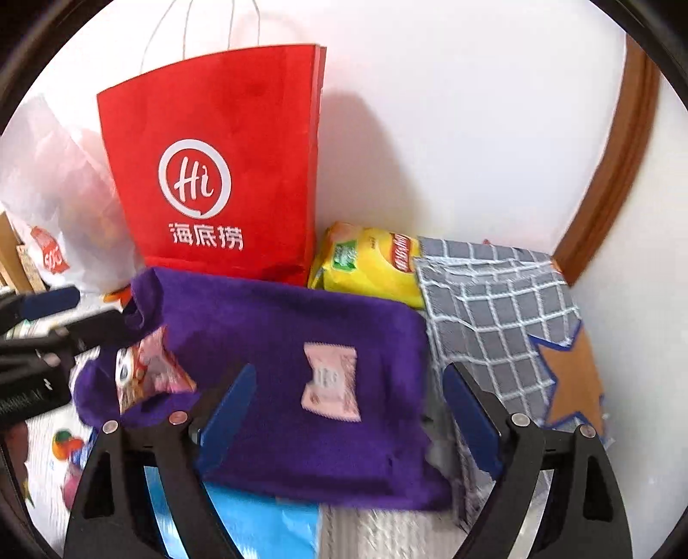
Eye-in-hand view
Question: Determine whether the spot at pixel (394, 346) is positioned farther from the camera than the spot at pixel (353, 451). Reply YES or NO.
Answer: YES

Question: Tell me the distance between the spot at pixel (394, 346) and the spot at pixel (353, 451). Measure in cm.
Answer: It's about 11.2 cm.

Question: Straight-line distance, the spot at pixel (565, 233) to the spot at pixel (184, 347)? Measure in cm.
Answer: Roughly 63.8 cm.

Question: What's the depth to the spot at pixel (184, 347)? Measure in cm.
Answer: Somewhere near 24.9 cm.

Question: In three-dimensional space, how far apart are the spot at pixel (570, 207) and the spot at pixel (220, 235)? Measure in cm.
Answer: Approximately 55.1 cm.

